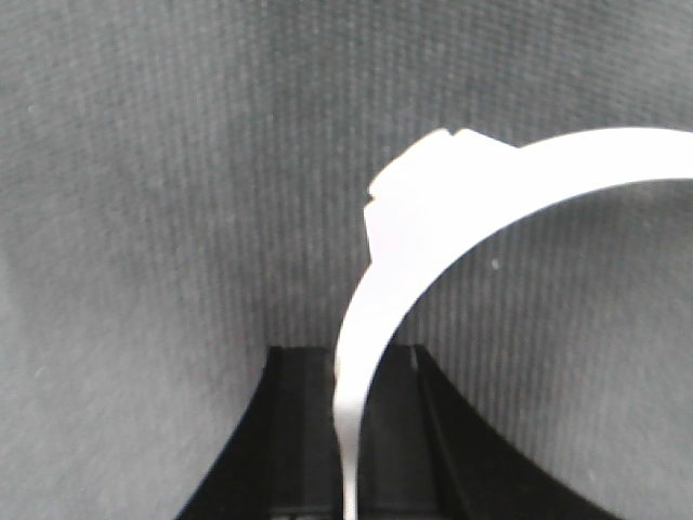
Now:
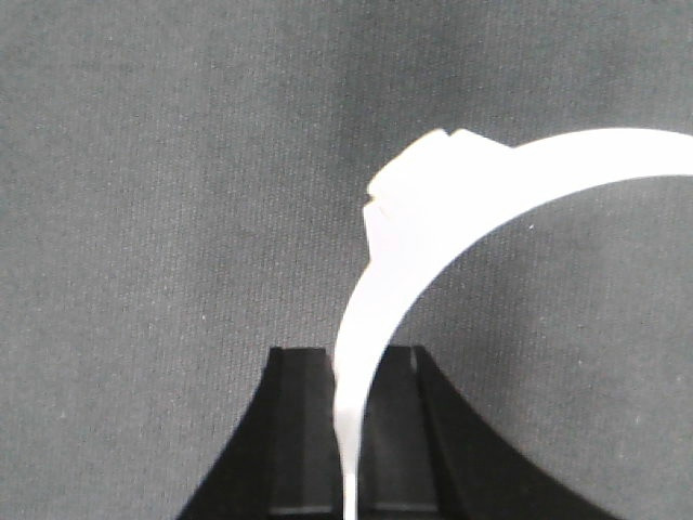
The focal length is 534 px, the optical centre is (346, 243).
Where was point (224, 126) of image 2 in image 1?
out of view
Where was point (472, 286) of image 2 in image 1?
hidden
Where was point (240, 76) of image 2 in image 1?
out of view
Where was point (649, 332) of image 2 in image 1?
[686, 430]
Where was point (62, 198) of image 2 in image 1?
out of view
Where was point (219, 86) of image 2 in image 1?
out of view
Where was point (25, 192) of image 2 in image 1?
out of view
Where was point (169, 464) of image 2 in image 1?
out of view
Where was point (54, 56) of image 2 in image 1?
out of view
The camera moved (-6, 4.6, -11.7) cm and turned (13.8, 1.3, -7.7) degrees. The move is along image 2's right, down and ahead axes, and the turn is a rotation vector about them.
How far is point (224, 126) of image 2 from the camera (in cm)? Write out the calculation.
Match in image 1: out of view, so can't triangulate
Depth ≈ 24.4 cm
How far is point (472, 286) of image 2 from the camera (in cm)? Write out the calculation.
Match in image 1: hidden, so can't triangulate
Depth ≈ 23.6 cm
